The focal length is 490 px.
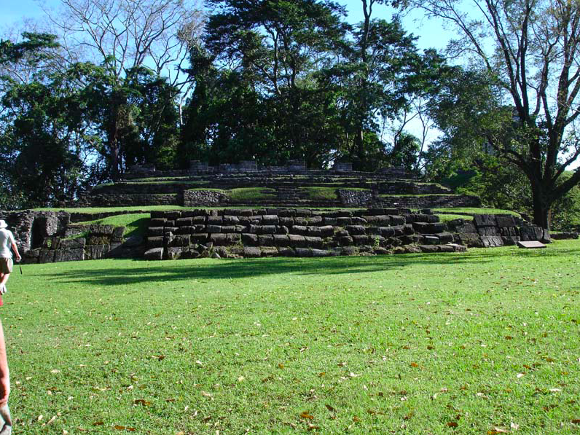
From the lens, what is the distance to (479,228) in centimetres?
1673

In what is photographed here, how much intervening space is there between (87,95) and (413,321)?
33.9m

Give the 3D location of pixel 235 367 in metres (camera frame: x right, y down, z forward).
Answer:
(-0.47, 1.31, 4.27)

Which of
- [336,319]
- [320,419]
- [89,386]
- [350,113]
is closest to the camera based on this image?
[320,419]

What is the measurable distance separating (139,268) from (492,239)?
37.0 feet

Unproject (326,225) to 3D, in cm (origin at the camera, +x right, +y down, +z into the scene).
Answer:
(121, 26, 1605)

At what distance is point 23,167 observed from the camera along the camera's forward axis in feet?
108

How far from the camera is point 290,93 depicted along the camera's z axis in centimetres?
3644

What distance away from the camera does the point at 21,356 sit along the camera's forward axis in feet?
15.5

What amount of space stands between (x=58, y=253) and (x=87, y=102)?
23239mm

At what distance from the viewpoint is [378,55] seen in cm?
3716

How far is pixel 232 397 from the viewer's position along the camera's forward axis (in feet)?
12.1

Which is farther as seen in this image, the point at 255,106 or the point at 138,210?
the point at 255,106

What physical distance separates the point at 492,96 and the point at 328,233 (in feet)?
31.5

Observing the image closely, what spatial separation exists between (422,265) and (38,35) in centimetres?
3451

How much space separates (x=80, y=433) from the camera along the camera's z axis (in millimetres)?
3262

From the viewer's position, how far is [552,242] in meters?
16.2

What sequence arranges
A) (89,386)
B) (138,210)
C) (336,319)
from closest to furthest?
(89,386)
(336,319)
(138,210)

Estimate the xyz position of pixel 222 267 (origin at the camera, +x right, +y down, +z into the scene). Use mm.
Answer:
(-1596, 1173, 11578)

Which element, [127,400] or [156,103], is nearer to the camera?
[127,400]

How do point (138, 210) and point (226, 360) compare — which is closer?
point (226, 360)

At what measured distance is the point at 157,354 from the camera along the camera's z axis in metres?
4.69

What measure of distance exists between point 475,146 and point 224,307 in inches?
647
